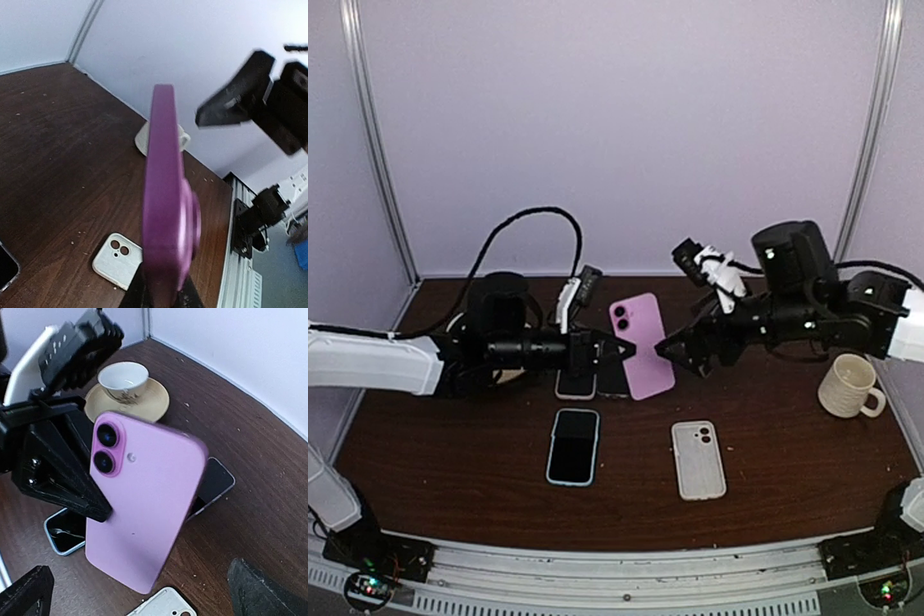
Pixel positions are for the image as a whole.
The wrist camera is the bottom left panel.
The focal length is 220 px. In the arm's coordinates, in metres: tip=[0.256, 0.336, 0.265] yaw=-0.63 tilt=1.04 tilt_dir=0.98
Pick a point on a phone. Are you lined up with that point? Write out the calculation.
Phone: pixel (144, 507)
Where the gripper would land, going straight down: (146, 584)
Offset right in the image ≈ 0.001 m
Offset up in the image ≈ 0.043 m
Image right, in the arm's axes = (cos(yaw), sin(yaw)) = (cos(-0.63), sin(-0.63)) = (0.808, -0.589)
Image up, in the arm's axes = (-sin(yaw), cos(yaw)) = (0.589, 0.808)
Move = offset right × image right + offset up × image up = 0.001 × (0.808, -0.589) + 0.043 × (0.589, 0.808) = (0.026, 0.034) m
Target = tip + move = (0.256, 0.336) + (0.026, 0.034) = (0.282, 0.370) m
Distance to move = √(0.026² + 0.034²) = 0.043 m
Lined up (within 0.02 m)? 0.043 ≥ 0.02, so no
